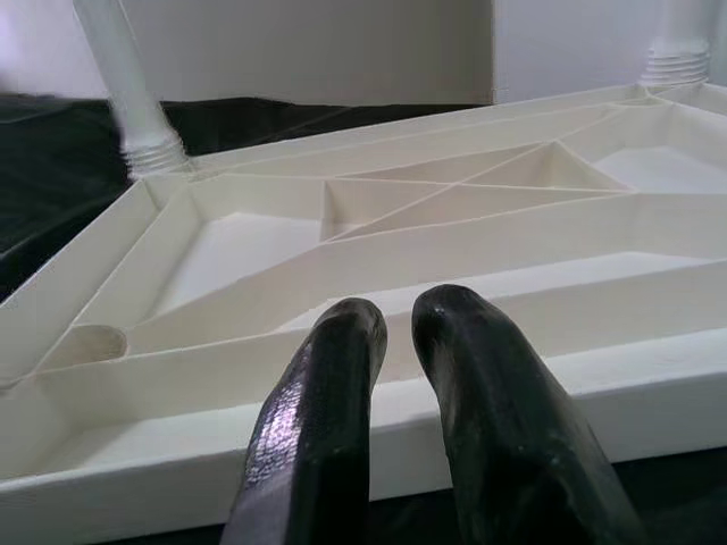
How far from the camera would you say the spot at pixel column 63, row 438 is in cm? 15.6
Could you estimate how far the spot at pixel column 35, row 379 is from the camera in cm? 15.5
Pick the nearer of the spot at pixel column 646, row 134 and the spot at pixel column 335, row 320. spot at pixel column 335, row 320
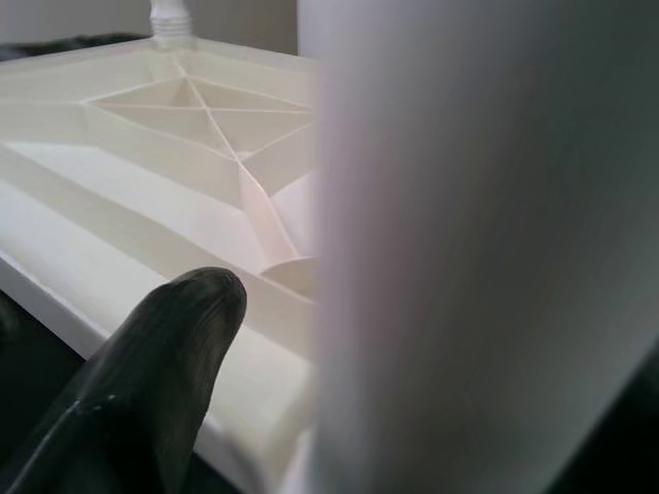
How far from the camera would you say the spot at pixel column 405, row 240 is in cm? 8.0
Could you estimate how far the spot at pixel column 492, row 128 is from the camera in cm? 6.2
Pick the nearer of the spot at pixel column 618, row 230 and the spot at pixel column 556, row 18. spot at pixel column 556, row 18
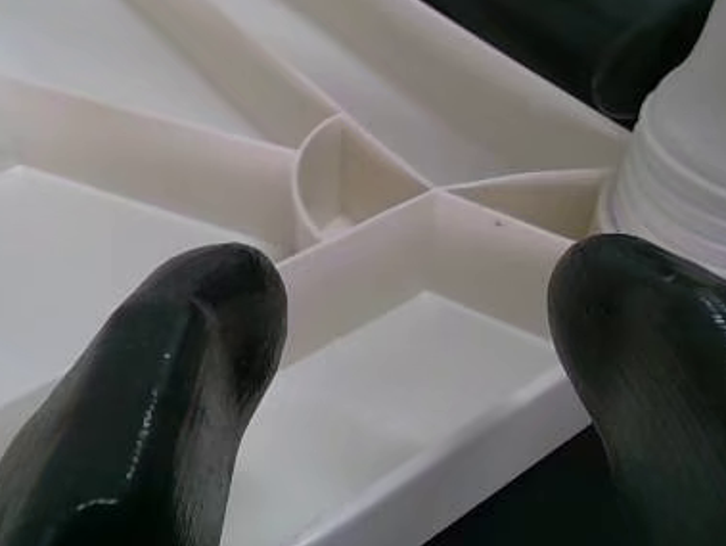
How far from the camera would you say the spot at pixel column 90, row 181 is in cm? 19.0
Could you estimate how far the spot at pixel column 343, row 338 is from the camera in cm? 16.2
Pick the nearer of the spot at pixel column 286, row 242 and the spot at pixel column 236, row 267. spot at pixel column 236, row 267
